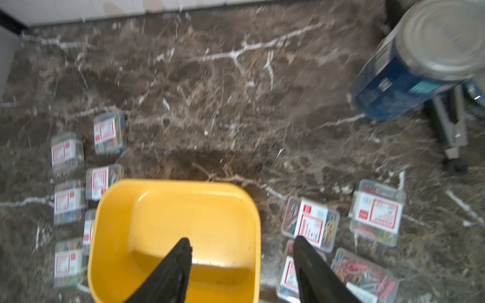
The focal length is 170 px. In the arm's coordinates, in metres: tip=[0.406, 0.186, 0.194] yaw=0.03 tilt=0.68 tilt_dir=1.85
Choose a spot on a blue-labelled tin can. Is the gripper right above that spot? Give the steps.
Blue-labelled tin can: at (409, 79)
Where the gripper would land: (265, 208)
Gap right in the picture ≈ 0.156 m
Gap up in the picture ≈ 0.134 m
Picture right, in the arm's axes = (cos(yaw), sin(yaw)) = (cos(0.03), sin(0.03)) = (1.000, 0.030)
Picture up, in the arm's axes = (-sin(yaw), cos(yaw)) = (-0.030, 1.000)
Move = gap right × picture right + gap up × picture up = 0.156 × (1.000, 0.030) + 0.134 × (-0.030, 1.000) = (0.152, 0.139) m
New position = tip + move = (0.406, 0.186) + (0.152, 0.139) = (0.558, 0.325) m
Distance to move = √(0.152² + 0.139²) = 0.206 m
Lined up (within 0.02 m)? 0.206 ≥ 0.02, so no
